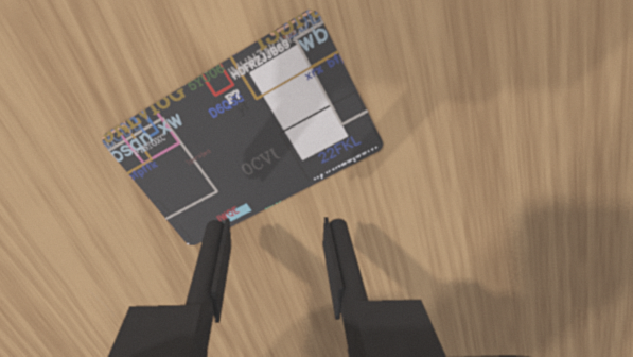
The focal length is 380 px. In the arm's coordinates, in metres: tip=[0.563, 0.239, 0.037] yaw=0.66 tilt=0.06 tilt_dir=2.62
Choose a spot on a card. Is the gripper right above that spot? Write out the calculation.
Card: pixel (248, 131)
Going straight down, the gripper lands at: (278, 203)
Gap right in the image ≈ -0.010 m
Gap up in the image ≈ 0.029 m
Image right, in the arm's axes = (cos(yaw), sin(yaw)) = (cos(0.66), sin(0.66)) = (0.790, 0.613)
Image up, in the arm's axes = (-sin(yaw), cos(yaw)) = (-0.613, 0.790)
Move = gap right * image right + gap up * image up = -0.010 * (0.790, 0.613) + 0.029 * (-0.613, 0.790) = (-0.026, 0.017) m
Target = tip + move = (0.563, 0.239) + (-0.026, 0.017) = (0.537, 0.256) m
Distance to move = sqrt((-0.026)^2 + 0.017^2) = 0.031 m
Lined up (within 0.02 m)? 0.031 >= 0.02, so no
